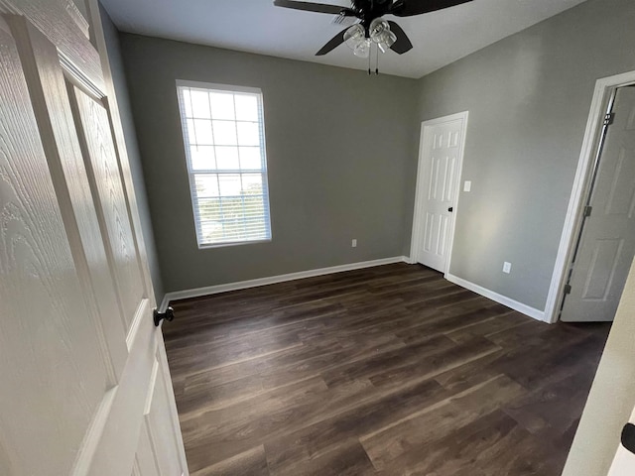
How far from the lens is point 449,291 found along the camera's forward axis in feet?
10.1

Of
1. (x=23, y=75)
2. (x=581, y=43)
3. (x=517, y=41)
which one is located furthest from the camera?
(x=517, y=41)

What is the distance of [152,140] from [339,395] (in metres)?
2.87

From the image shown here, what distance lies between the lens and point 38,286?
1.02 feet

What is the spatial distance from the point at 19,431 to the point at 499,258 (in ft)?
11.2

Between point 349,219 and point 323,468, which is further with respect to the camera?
point 349,219

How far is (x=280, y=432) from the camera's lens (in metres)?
1.39

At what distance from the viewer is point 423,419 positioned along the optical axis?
1460mm

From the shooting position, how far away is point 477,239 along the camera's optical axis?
9.71ft

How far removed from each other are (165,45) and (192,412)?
10.3 ft

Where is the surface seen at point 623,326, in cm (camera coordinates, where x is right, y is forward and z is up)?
(67, 54, -19)

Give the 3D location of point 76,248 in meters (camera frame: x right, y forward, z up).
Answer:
(-0.41, 0.42, -0.02)

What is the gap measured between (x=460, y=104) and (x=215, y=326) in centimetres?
370

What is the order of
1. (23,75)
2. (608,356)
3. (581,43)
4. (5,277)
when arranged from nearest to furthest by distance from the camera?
(5,277) → (23,75) → (608,356) → (581,43)

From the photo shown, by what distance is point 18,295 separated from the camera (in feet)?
0.91

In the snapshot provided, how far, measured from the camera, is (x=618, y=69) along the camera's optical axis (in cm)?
183

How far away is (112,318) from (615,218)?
11.2ft

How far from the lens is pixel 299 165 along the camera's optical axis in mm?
3105

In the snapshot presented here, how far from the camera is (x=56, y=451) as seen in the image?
303mm

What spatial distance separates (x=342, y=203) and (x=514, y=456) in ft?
9.29

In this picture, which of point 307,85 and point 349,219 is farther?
point 349,219

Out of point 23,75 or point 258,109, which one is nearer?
point 23,75

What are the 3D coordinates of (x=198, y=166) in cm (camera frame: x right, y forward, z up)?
(-131, 273, 80)
